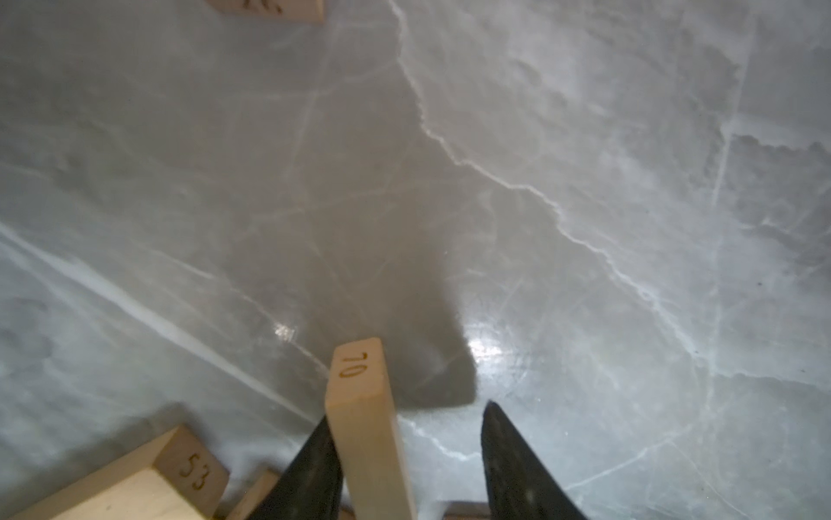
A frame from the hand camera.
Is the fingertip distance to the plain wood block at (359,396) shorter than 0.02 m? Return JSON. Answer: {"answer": false}
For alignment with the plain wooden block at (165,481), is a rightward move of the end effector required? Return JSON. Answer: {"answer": false}
